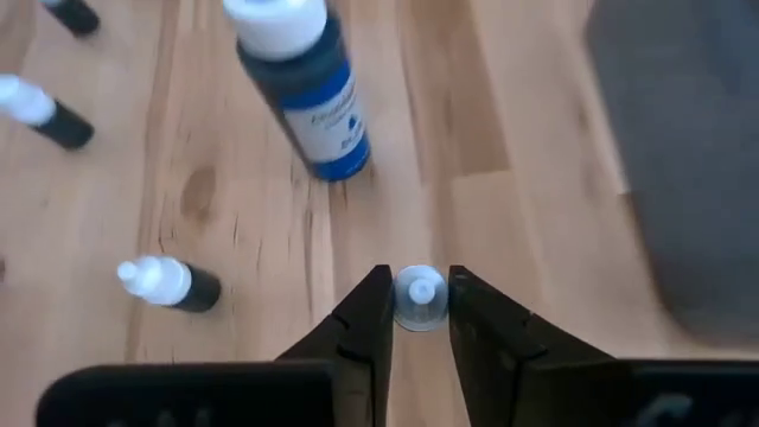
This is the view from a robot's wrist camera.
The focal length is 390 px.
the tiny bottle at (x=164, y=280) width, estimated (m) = 0.018
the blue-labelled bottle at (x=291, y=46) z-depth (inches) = 4.3
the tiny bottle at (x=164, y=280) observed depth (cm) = 13.8
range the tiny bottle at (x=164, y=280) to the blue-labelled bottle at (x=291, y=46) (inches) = 3.7
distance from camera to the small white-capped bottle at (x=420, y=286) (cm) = 9.6
